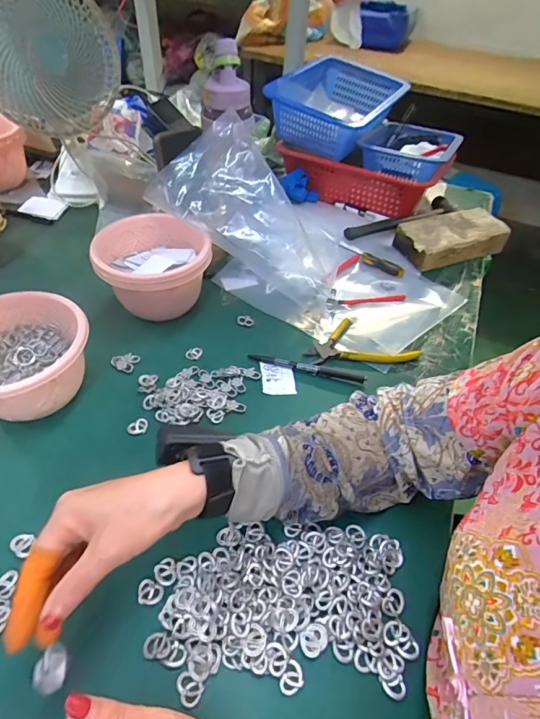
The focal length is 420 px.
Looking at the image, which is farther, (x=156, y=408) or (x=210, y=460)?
(x=156, y=408)

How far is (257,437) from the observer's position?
34.2cm

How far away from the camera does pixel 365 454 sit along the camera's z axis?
0.37m

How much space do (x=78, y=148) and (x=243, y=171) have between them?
16.24 inches

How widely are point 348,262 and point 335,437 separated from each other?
0.41 meters

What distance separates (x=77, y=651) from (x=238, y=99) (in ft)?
2.19

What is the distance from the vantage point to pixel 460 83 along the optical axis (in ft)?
6.50

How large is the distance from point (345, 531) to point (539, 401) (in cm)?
21.1

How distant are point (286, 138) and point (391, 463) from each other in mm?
674

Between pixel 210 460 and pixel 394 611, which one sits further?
pixel 394 611

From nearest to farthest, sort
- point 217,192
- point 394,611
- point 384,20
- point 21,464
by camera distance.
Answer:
point 394,611 < point 21,464 < point 217,192 < point 384,20

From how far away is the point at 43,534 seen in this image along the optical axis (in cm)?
27.5

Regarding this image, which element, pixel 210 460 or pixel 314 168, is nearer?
pixel 210 460

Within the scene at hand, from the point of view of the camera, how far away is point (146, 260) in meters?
0.59

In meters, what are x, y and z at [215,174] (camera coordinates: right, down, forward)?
(-0.073, -0.247, 0.557)

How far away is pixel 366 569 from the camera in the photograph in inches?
14.59

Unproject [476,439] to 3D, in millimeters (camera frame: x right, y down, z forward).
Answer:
(157, 60, 317)

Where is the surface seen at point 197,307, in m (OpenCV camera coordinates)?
(-0.107, -0.076, 0.617)

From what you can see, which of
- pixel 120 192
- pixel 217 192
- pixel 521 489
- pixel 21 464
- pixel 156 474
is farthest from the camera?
pixel 120 192

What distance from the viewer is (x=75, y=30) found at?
620 mm

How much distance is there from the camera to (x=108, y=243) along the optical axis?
578 mm

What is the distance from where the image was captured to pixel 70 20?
60.6cm

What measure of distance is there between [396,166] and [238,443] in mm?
634
